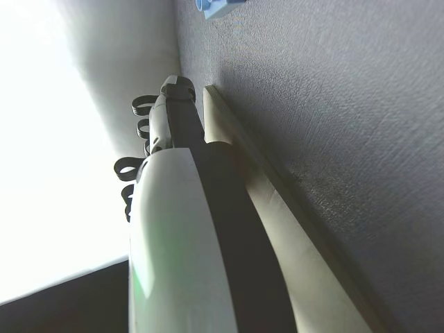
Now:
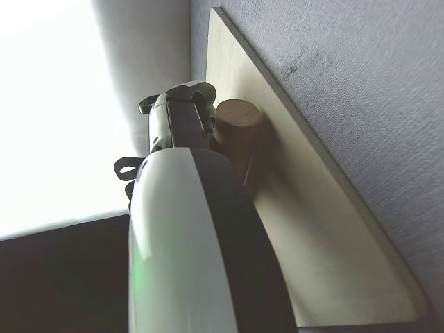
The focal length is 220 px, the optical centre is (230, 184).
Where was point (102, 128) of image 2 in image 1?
[106, 185]
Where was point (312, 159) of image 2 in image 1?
[327, 273]
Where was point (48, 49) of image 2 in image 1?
[46, 127]
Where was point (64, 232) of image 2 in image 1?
[80, 280]
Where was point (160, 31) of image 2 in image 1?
[153, 94]
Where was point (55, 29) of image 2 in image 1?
[51, 108]
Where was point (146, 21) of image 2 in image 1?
[139, 87]
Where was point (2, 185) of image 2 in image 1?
[15, 249]
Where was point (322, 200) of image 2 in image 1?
[341, 312]
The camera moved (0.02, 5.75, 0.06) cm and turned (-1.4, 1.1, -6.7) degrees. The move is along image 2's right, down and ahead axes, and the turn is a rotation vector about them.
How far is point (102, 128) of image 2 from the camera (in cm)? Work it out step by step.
In image 1: (106, 185)
Lens distortion: small
Corrected for the turn = (106, 185) rotated by (1.4, -1.1, 6.7) degrees = (101, 165)
Disparity in y = 165 − 128 = 37 px
Pixels from centre = 165 − 184 = -19 px
Depth = (focal length × move down − pixels from centre × move ahead) / disparity = (220 × 5.75 − (-19) × 0.06) / 37 = (1265 − (-1.14)) / 37 = 1266.14 / 37 = 34.2 cm
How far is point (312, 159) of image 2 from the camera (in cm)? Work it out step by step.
In image 1: (327, 273)
Lens distortion: small
Corrected for the turn = (327, 273) rotated by (1.4, -1.1, 6.7) degrees = (311, 276)
Disparity in y = 276 − 159 = 117 px
Pixels from centre = 276 − 184 = 92 px
Depth = (focal length × move down − pixels from centre × move ahead) / disparity = (220 × 5.75 − 92 × 0.06) / 117 = (1265 − 5.52) / 117 = 1259.48 / 117 = 10.8 cm
